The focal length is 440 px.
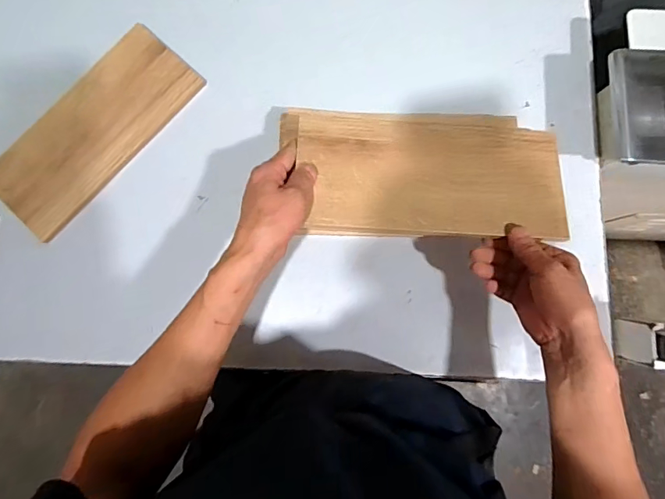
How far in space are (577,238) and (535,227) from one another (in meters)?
0.14

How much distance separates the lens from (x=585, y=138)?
578 mm

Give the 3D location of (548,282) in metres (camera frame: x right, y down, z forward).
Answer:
(0.209, 0.030, 0.435)

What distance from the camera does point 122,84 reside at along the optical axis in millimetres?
595

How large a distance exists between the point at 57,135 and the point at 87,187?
8.2cm

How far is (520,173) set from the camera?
1.630 ft

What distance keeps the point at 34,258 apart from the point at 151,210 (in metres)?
0.17

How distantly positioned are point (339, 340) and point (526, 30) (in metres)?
0.51

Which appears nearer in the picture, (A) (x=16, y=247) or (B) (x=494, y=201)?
(B) (x=494, y=201)

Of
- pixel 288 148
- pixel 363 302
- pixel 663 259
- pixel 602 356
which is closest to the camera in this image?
pixel 602 356

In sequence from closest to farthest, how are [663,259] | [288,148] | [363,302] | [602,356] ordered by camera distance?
[602,356]
[288,148]
[363,302]
[663,259]

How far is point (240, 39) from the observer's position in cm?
62.5

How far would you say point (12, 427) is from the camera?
1427 millimetres

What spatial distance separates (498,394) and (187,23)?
1.36 meters

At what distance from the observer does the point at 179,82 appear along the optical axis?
59.8 cm

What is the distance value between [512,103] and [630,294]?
1.11 meters

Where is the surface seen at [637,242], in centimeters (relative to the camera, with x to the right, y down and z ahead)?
(97.0, -2.8, 141.8)

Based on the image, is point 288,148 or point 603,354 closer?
point 603,354

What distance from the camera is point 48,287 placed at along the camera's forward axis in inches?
23.22

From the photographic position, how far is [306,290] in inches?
22.78

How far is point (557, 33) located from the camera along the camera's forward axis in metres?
0.59

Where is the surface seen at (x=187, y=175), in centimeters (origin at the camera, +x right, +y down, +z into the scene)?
(-20.0, -10.4, 60.0)

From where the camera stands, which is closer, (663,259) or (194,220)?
(194,220)
